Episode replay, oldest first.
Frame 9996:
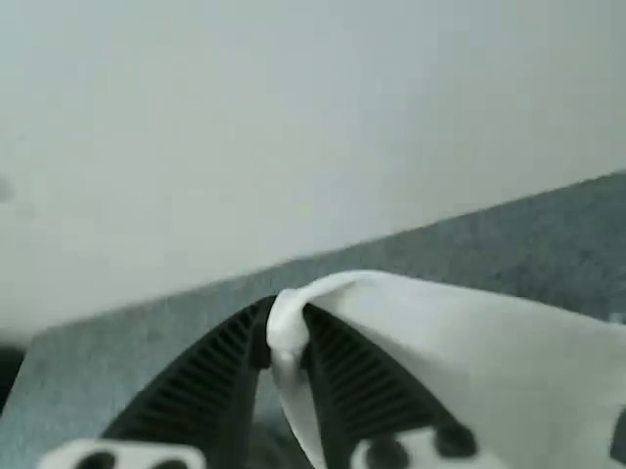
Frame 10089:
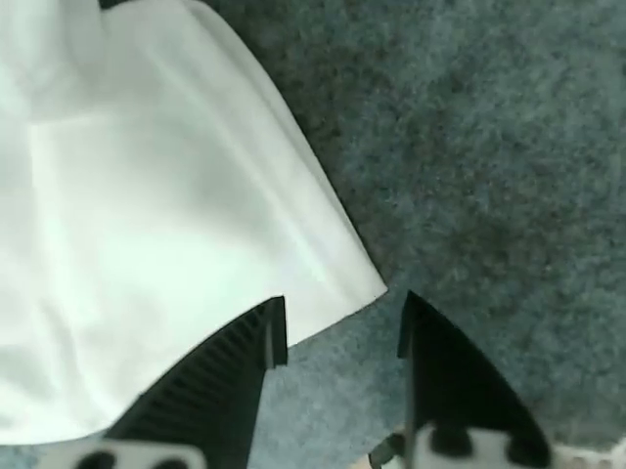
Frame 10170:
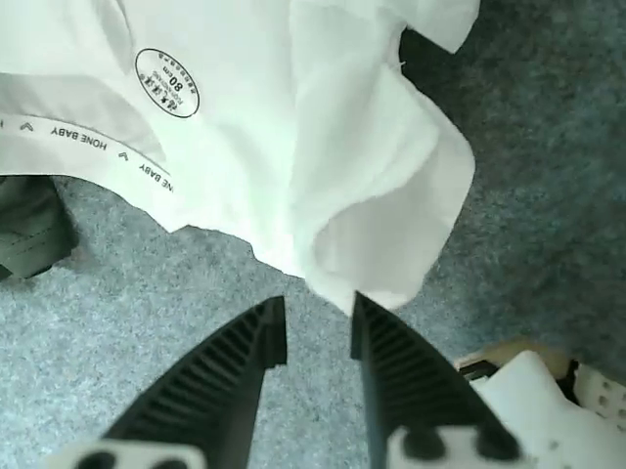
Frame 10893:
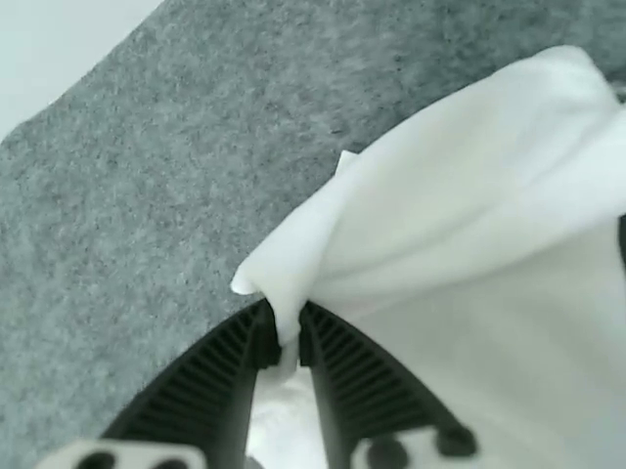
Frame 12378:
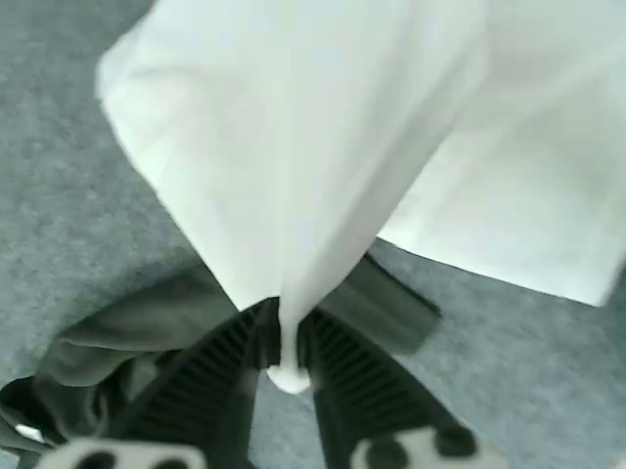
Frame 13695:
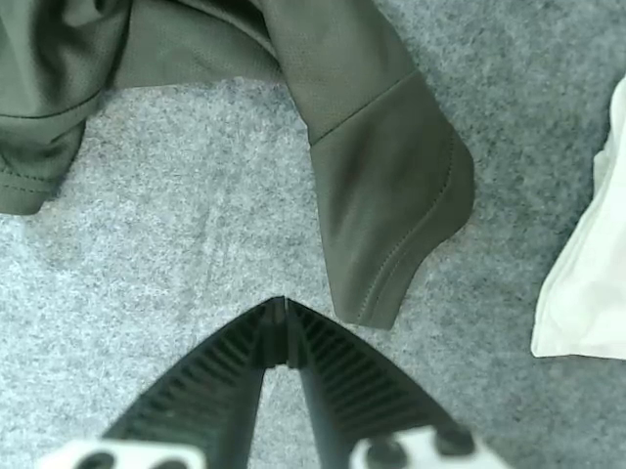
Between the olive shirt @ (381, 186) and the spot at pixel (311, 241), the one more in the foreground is the olive shirt @ (381, 186).
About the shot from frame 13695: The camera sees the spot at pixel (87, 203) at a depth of 20.2 cm.
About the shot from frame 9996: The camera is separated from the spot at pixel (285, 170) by 43.6 cm.
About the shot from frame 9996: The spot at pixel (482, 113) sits 40.4 cm from the camera.
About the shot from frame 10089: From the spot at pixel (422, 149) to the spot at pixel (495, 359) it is 8.2 cm.
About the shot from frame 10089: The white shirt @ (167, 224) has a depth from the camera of 14.0 cm.
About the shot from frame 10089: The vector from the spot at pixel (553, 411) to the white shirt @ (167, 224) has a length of 15.7 cm.
